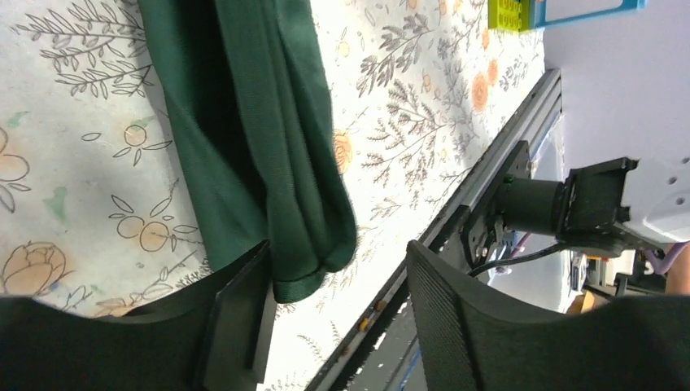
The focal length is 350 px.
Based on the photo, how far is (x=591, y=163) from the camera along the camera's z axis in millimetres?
646

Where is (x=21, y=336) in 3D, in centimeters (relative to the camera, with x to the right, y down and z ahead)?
(-3.5, 1.5, 3.7)

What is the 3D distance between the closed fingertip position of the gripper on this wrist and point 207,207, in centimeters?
6.1

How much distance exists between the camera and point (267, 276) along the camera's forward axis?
0.430ft

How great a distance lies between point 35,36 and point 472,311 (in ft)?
0.511

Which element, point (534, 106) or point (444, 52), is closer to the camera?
point (444, 52)

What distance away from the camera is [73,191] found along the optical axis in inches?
4.93

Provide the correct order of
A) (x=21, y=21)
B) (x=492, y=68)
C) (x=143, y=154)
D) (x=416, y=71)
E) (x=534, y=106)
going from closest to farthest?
(x=21, y=21), (x=143, y=154), (x=416, y=71), (x=492, y=68), (x=534, y=106)

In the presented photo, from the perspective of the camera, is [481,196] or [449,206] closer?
[449,206]

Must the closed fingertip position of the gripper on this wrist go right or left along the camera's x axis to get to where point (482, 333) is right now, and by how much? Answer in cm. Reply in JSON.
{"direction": "right", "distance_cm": 3.0}

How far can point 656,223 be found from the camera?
0.919ft

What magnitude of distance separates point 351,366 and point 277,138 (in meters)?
0.197

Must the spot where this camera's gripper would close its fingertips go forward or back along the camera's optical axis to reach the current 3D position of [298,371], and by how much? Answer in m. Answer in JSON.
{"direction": "forward", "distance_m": 0.067}

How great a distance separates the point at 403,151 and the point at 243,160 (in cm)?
14.9

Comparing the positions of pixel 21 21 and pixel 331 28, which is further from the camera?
pixel 331 28

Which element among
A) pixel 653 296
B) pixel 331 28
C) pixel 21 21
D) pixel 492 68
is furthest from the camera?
pixel 492 68

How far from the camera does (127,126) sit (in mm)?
135

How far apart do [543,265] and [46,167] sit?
704mm

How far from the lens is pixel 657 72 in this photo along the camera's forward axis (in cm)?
51.5

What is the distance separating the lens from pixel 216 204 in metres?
0.156

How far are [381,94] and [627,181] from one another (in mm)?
239

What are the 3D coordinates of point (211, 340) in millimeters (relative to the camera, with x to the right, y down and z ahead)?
(-31, 32, 79)

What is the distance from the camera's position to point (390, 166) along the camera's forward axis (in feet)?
0.869

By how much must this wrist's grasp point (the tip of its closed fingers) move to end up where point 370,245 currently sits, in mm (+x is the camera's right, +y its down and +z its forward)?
(20, 15, 108)

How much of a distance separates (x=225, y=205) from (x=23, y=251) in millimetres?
70

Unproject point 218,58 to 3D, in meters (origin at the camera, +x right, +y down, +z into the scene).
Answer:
(-0.055, -0.060, 0.149)

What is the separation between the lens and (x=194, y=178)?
0.495 ft
